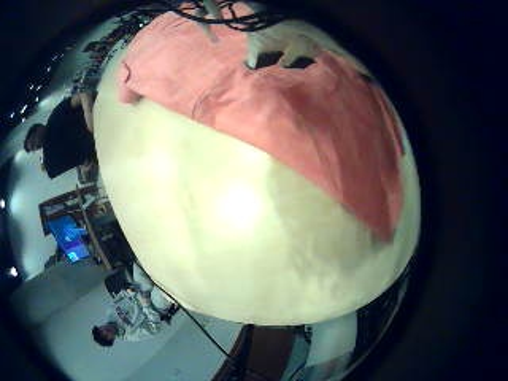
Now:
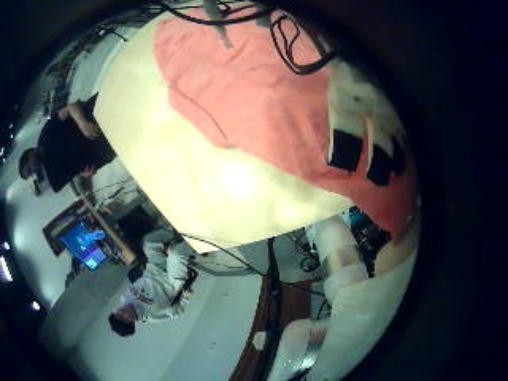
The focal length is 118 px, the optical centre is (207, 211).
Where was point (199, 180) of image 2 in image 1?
[164, 229]
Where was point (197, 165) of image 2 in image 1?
[163, 207]
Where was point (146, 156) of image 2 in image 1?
[115, 173]
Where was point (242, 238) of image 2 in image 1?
[216, 314]
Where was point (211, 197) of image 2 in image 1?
[180, 258]
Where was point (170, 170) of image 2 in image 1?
[134, 201]
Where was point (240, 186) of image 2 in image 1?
[224, 262]
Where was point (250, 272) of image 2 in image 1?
hidden
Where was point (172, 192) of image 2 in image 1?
[136, 229]
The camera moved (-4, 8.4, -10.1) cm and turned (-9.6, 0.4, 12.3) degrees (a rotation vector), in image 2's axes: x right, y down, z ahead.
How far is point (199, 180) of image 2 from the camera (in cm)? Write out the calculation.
Same point in image 1: (164, 229)
Lens distortion: small
Without the rotation = (164, 229) rotated by (9.6, -0.4, -12.3) degrees = (166, 218)
Parallax in y = 218 − 180 = 38 px
Pixels from centre = 218 − 211 = 7 px
Depth = (focal length × move down − pixels from centre × move ahead) ÷ parallax = (118 × 8.4 − 7 × (-10.1)) ÷ 38 = (991.2 − (-70.7)) ÷ 38 = 1061.9 ÷ 38 = 27.9 cm
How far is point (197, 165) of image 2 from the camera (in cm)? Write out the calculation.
Same point in image 1: (163, 207)
Lens distortion: small
Without the rotation = (163, 207) rotated by (9.6, -0.4, -12.3) degrees = (160, 197)
Parallax in x = 160 − 197 = -37 px
Pixels from centre = 160 − 207 = -47 px
Depth = (focal length × move right − pixels from centre × move ahead) ÷ parallax = (118 × (-4) − (-47) × (-10.1)) ÷ (-37) = (-472 − 474.7) ÷ (-37) = -946.7 ÷ (-37) = 25.6 cm
